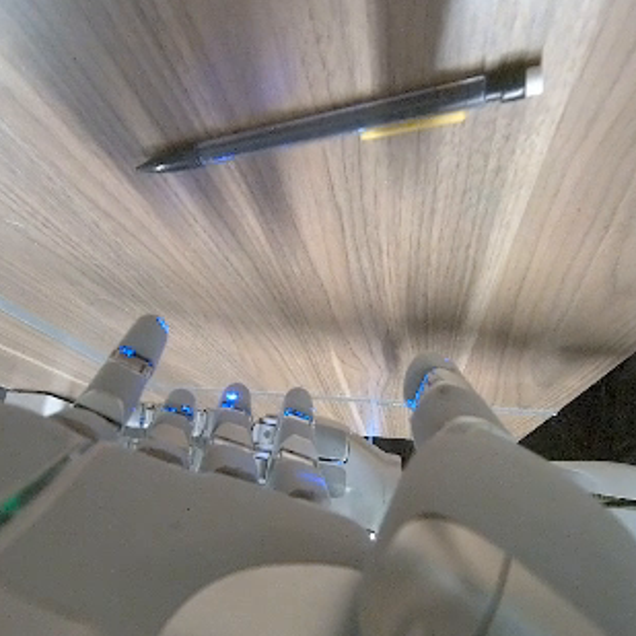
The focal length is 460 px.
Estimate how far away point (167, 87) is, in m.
0.149
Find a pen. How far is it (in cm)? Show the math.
Pixel: (344, 122)
Edge pixels: (165, 172), (542, 77)
Span in pixels = √((542 − 165)² + (172 − 77)²) = 389 px
Real span ≈ 13.7 cm
Depth = focal length × real span ÷ span in pixels = 460 × 13.7 ÷ 389 = 16.2 cm
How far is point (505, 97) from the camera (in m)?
0.137
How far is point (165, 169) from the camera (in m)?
0.182
